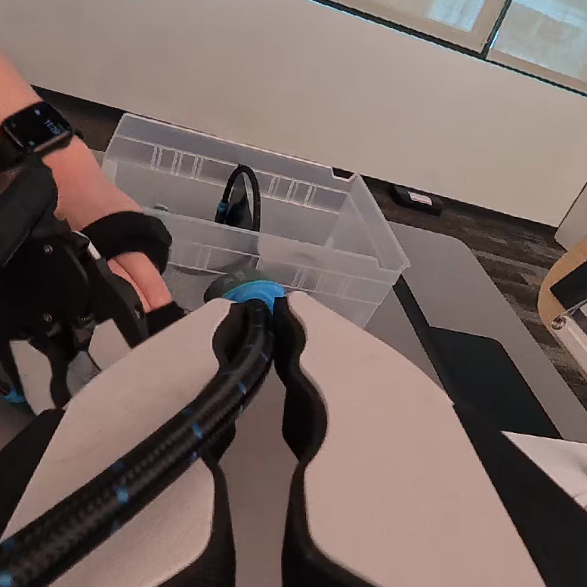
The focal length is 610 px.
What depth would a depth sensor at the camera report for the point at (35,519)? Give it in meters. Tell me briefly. 0.073 m from the camera.
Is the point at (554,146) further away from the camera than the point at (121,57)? Yes
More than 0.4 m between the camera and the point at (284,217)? Yes
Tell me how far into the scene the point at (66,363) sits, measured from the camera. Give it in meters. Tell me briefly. 0.378 m, roughly.
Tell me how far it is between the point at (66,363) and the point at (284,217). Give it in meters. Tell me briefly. Close to 0.417 m.
